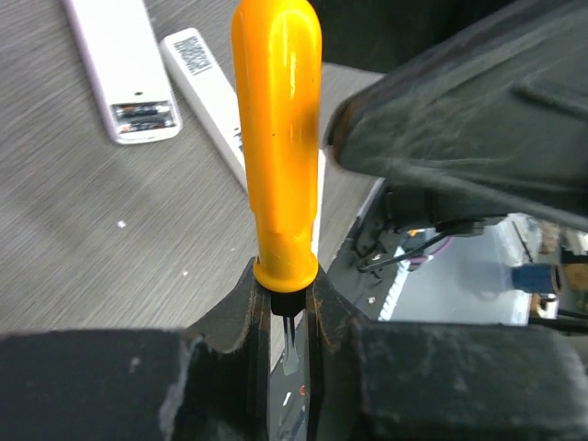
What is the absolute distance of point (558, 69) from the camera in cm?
6.6

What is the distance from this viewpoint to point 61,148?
0.790 feet

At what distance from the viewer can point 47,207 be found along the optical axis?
0.761 ft

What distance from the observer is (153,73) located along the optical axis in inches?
10.78

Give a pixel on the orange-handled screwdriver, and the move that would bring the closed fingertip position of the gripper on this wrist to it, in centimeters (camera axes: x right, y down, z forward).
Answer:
[276, 138], offset (-0.1, -3.6, -7.4)

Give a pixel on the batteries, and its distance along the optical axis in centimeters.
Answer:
(143, 114), 26.9 centimeters

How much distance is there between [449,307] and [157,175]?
0.505 meters

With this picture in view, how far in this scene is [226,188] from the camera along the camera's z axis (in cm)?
32.6

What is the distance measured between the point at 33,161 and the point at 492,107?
10.34 inches

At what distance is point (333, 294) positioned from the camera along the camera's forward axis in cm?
10.1

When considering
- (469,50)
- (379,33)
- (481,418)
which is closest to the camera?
(481,418)

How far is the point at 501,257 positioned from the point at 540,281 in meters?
0.092

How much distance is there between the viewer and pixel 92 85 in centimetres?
25.8

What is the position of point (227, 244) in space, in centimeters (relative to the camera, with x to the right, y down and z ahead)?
(-6.0, 2.0, 32.1)

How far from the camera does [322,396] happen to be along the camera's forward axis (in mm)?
61

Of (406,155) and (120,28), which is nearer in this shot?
(406,155)

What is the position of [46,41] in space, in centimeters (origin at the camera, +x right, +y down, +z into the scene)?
(-16.8, -12.2, 24.2)

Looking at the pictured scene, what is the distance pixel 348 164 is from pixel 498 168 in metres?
0.036

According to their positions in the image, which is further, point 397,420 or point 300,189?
point 300,189
